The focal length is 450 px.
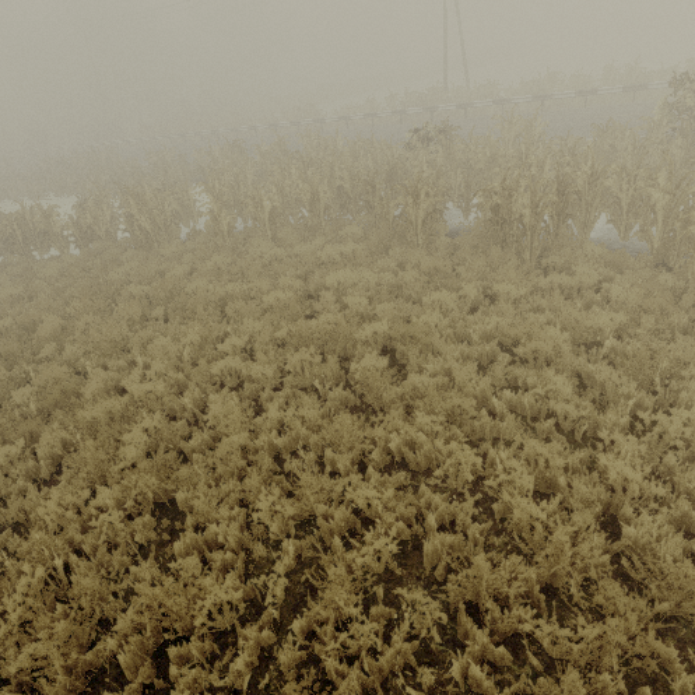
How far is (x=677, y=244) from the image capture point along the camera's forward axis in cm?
877

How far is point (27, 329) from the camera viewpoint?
10.2m

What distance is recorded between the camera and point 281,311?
8946mm

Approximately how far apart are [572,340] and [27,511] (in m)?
8.13

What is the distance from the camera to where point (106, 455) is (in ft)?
19.7

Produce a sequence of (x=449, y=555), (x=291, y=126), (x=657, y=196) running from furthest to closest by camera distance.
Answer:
(x=291, y=126) → (x=657, y=196) → (x=449, y=555)

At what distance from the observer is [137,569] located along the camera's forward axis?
16.2 ft

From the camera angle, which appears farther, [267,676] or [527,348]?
[527,348]

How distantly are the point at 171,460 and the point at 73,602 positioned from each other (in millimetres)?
1950

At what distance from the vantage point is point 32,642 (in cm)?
417

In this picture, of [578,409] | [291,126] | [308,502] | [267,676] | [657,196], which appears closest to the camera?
[267,676]

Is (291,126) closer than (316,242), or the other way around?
(316,242)

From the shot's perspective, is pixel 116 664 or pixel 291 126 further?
pixel 291 126

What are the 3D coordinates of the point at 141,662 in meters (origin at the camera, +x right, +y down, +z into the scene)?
(-1.91, 2.89, 4.26)

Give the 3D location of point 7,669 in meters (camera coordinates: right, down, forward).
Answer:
(-3.10, 2.90, 4.12)

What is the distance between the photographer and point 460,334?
7771 mm

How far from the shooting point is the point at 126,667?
13.4ft

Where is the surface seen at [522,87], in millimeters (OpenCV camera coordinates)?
(9669, -14530, 24456)

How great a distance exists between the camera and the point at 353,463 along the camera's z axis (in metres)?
5.78

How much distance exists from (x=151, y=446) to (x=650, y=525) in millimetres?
6001

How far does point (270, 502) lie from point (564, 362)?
4.71 meters
